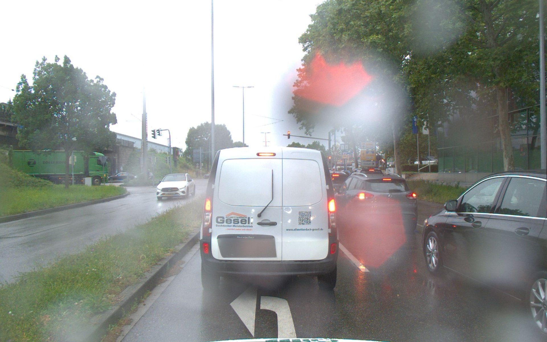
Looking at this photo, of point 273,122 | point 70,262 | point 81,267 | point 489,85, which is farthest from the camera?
point 489,85

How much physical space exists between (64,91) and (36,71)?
9.64 ft

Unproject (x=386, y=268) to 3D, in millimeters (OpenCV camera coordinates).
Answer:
(2658, 2347, 11284)

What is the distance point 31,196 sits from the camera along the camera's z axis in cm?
2468

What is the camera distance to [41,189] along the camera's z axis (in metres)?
30.6

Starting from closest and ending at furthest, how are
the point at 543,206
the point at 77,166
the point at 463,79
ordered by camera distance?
the point at 543,206 < the point at 463,79 < the point at 77,166

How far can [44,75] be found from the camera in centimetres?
3154

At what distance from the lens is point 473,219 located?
6026 mm

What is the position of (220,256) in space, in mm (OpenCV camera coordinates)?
(-691, 1006, 5476)

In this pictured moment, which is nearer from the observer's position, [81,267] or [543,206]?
[543,206]

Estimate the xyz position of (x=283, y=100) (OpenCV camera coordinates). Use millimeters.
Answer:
(68, -766, 5439)

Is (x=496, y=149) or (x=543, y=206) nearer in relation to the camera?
(x=543, y=206)

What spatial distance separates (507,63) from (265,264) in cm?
1667

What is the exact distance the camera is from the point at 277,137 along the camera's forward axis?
550 centimetres

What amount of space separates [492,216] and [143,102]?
5072 centimetres

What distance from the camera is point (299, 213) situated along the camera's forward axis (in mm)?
5480

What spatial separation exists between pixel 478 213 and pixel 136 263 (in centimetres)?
460

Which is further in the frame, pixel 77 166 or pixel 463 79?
pixel 77 166

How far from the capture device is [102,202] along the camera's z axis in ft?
87.5

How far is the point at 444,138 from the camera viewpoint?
1911 inches

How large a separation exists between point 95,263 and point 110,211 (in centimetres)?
1433

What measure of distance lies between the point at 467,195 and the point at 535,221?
176cm

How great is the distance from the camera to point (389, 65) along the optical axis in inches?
725
